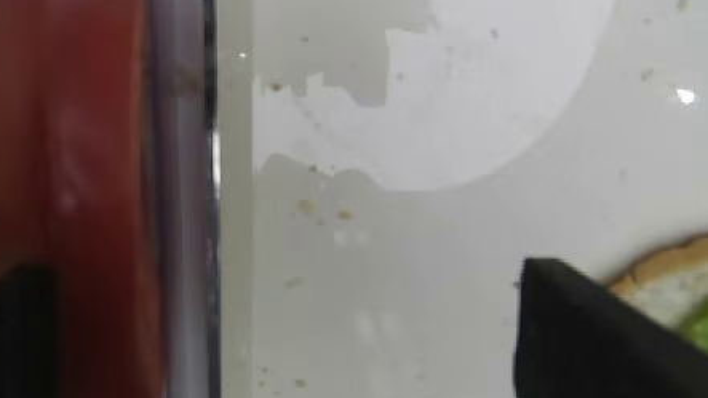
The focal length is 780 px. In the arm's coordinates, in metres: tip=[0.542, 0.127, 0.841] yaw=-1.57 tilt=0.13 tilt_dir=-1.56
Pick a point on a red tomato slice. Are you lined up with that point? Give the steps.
Red tomato slice: at (93, 58)
Where the gripper would land: (253, 165)
Gap right in the picture ≈ -0.027 m
Gap up in the picture ≈ 0.041 m
Picture right, in the arm's axes = (cos(yaw), sin(yaw)) = (cos(-1.57), sin(-1.57)) = (0.001, -1.000)
Picture up, in the arm's axes = (-sin(yaw), cos(yaw)) = (1.000, 0.001)
Move = gap right * picture right + gap up * picture up = -0.027 * (0.001, -1.000) + 0.041 * (1.000, 0.001) = (0.041, 0.027) m
New position = tip + move = (0.542, 0.127) + (0.041, 0.027) = (0.583, 0.154) m
Distance to move = sqrt(0.041^2 + 0.027^2) = 0.049 m
Lined up (within 0.02 m)? 0.049 >= 0.02, so no
